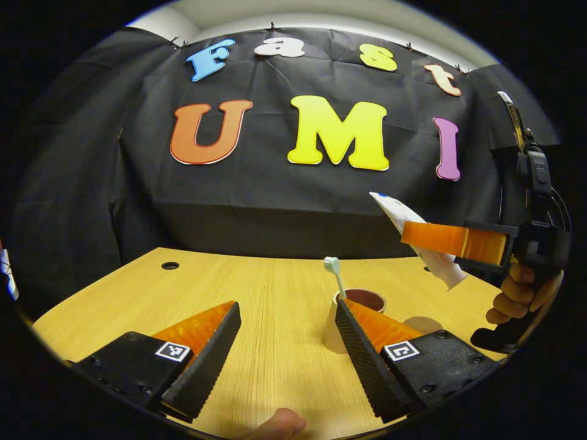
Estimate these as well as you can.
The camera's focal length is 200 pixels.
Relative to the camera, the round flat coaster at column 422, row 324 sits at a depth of 0.256 m.
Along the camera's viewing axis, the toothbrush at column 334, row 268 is 0.205 m out.
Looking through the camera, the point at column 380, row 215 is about 0.595 m away.
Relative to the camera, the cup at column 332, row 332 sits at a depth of 0.226 m.
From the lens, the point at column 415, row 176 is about 0.589 m away.
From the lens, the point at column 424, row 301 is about 0.338 m away.
